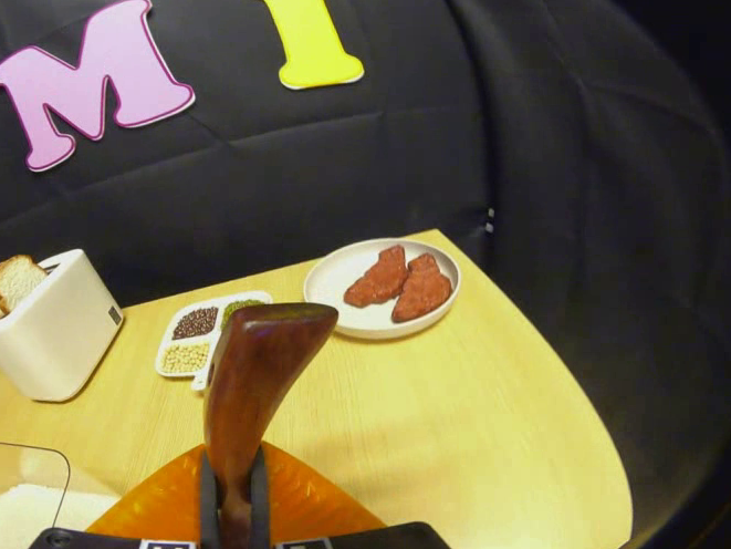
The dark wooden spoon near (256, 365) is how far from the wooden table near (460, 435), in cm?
About 24.3 cm
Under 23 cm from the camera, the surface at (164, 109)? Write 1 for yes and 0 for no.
0
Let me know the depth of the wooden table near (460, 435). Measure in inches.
About 10.4 in
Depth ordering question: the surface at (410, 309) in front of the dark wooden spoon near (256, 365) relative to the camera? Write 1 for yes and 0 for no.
0
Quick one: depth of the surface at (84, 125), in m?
About 0.426 m
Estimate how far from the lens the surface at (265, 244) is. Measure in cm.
About 66.0 cm
